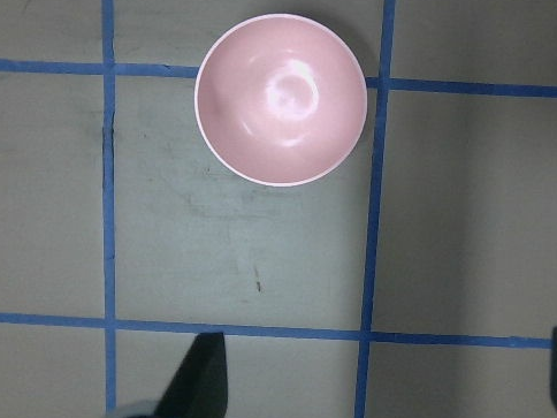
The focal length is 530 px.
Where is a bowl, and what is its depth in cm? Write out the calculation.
Position in the image: (279, 93)
Edge pixels: (195, 100), (366, 100)
Span in pixels = 366 − 195 = 171 px
Physical span ≈ 13.5 cm
Distance = focal length × physical span / span in pixels = 530 × 13.5 / 171 = 41.8 cm
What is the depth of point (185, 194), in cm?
48.2
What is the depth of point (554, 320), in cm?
50.4
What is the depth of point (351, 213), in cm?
48.6
